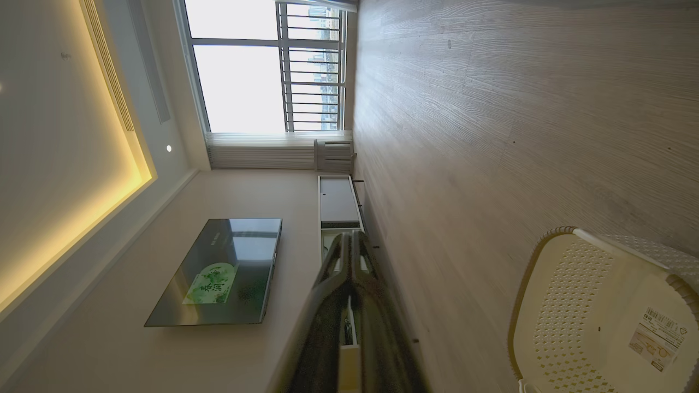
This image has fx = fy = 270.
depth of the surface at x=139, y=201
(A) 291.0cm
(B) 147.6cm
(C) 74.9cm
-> A
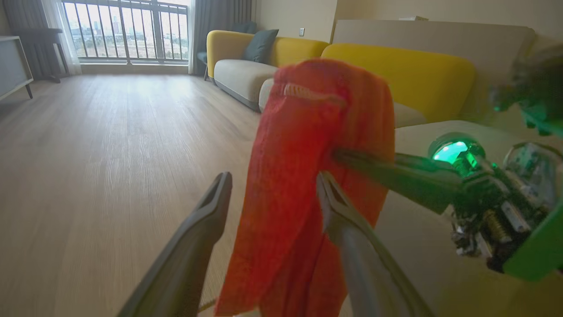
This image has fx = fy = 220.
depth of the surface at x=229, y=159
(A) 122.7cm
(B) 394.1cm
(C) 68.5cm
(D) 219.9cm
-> A
